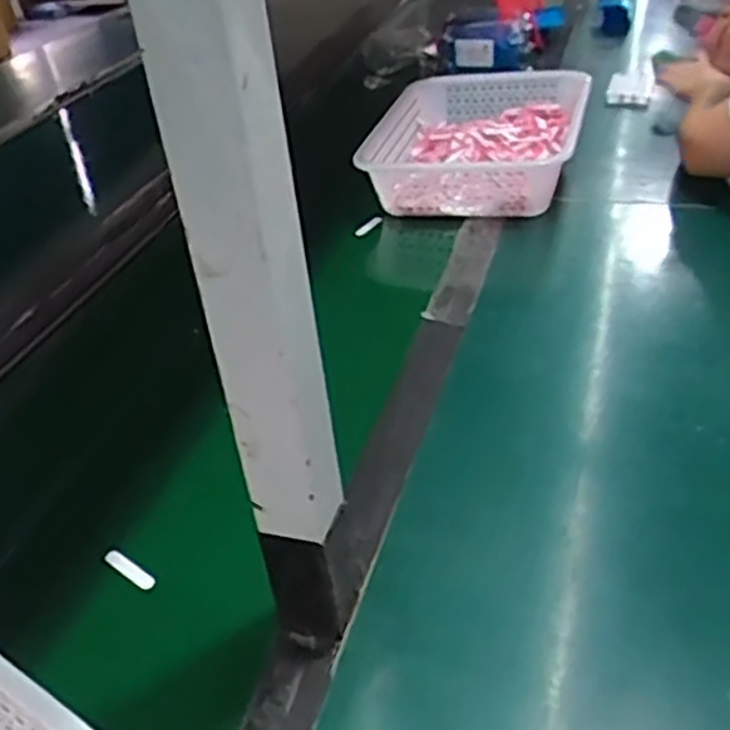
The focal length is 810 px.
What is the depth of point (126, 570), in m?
0.591
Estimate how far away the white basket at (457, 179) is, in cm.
112.5
